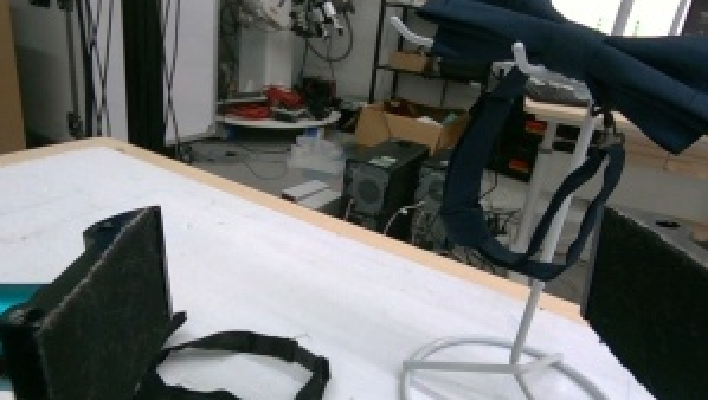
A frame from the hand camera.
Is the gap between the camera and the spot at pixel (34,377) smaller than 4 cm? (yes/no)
no
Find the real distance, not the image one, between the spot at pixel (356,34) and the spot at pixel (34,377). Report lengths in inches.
143.1 in
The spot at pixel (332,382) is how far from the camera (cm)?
32.5 cm
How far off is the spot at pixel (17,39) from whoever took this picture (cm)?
215.1 cm
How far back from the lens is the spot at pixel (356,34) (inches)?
138.1 in
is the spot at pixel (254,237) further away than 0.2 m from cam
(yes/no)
yes
